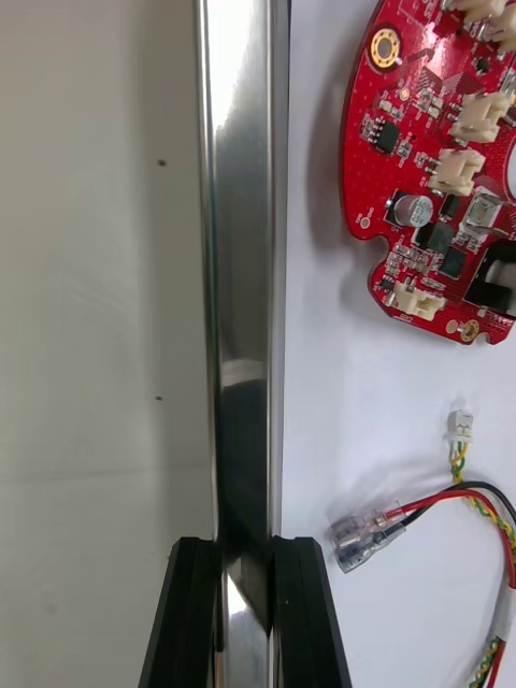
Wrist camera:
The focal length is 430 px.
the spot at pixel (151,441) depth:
0.131 metres
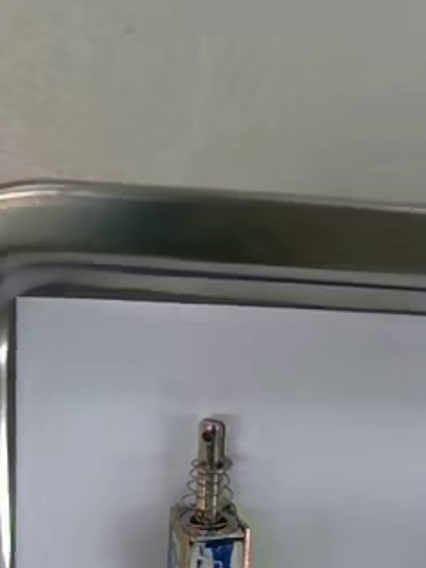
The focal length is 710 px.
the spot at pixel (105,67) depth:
0.145 metres
